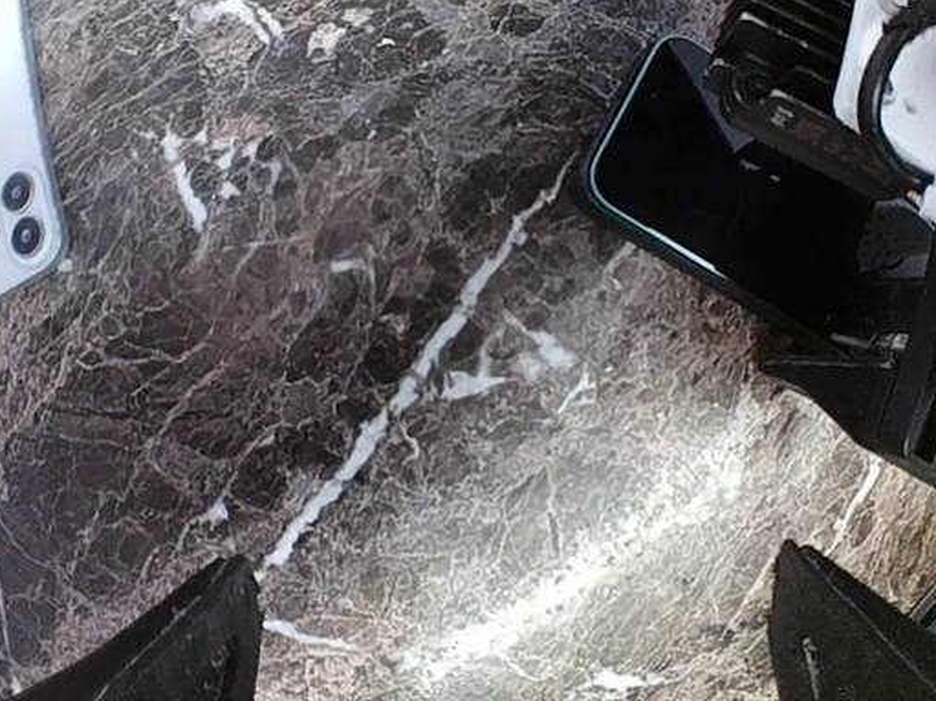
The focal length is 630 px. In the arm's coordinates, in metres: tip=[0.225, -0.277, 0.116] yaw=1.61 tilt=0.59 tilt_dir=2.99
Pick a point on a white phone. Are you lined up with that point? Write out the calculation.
White phone: at (0, 233)
Where the gripper would land: (473, 484)
Gap right in the picture ≈ -0.175 m
Gap up in the picture ≈ 0.082 m
Picture right, in the arm's axes = (cos(yaw), sin(yaw)) = (cos(1.61), sin(1.61)) = (-0.039, 0.999)
Picture up, in the arm's axes = (-sin(yaw), cos(yaw)) = (-0.999, -0.039)
Move = gap right · picture right + gap up · picture up = -0.175 · (-0.039, 0.999) + 0.082 · (-0.999, -0.039) = (-0.075, -0.178) m
New position = tip + move = (0.225, -0.277) + (-0.075, -0.178) = (0.150, -0.455) m
Distance to move = √((-0.075)² + (-0.178)²) = 0.193 m
Lined up (within 0.02 m)? 0.193 ≥ 0.02, so no
